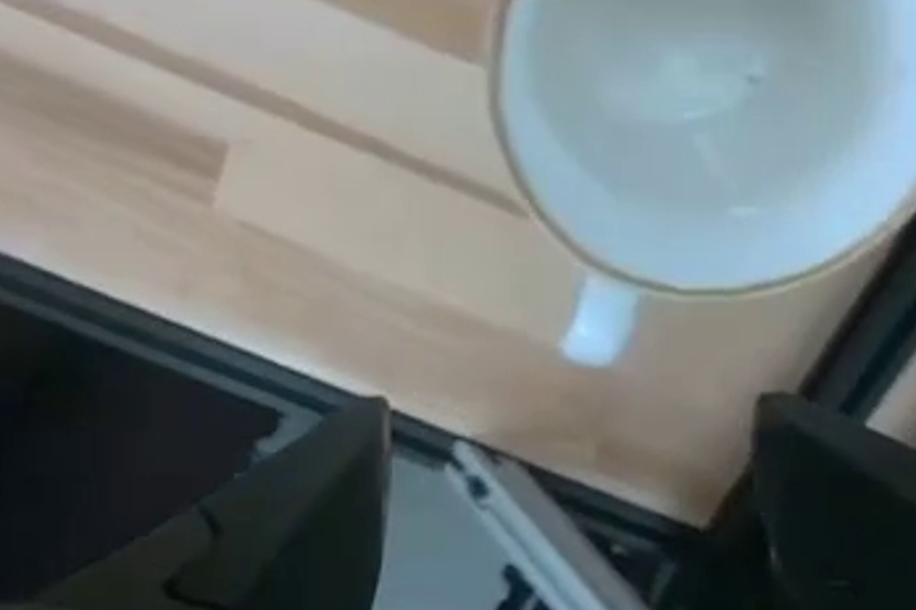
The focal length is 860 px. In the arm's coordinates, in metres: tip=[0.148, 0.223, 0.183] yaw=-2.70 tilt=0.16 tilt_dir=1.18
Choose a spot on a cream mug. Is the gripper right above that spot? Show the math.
Cream mug: pixel (738, 51)
Going straight down, the gripper lands at: (587, 173)
Offset right in the image ≈ 0.046 m
Offset up in the image ≈ 0.008 m
Image right, in the arm's axes = (cos(yaw), sin(yaw)) = (cos(-2.70), sin(-2.70)) = (-0.904, -0.427)
Image up, in the arm's axes = (-sin(yaw), cos(yaw)) = (0.427, -0.904)
Move = offset right × image right + offset up × image up = 0.046 × (-0.904, -0.427) + 0.008 × (0.427, -0.904) = (-0.038, -0.027) m
New position = tip + move = (0.148, 0.223) + (-0.038, -0.027) = (0.110, 0.196) m
Length of the move = √((-0.038)² + (-0.027)²) = 0.047 m
Lined up (within 0.02 m)? 0.047 ≥ 0.02, so no
